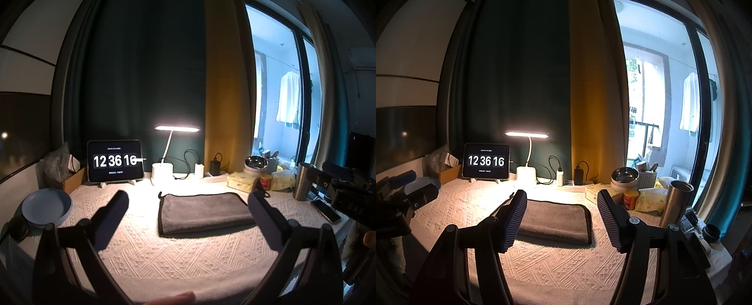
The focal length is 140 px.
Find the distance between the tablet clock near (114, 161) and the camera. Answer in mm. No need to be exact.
558 mm
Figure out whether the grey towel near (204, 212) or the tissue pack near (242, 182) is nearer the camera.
The grey towel
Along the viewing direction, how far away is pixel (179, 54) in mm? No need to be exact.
542 mm
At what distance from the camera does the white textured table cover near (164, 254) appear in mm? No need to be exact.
255 mm
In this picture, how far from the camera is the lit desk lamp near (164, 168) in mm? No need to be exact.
615 mm
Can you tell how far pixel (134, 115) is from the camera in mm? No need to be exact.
608 mm
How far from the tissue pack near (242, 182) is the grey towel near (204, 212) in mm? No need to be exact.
240 mm
